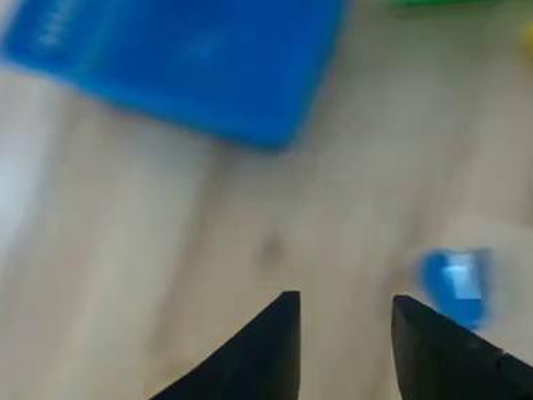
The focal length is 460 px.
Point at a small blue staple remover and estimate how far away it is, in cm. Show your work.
Position in the image: (456, 285)
Edge pixels: (421, 288), (489, 290)
Apparent size = sqrt((489 - 421)^2 + (290 - 288)^2) = 68 px
Real size ≈ 3.2 cm
Distance = focal length * real size / apparent size = 460 * 3.2 / 68 = 21.6 cm
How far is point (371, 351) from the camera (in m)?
0.22
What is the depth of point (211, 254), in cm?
23.7
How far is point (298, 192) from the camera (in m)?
0.24
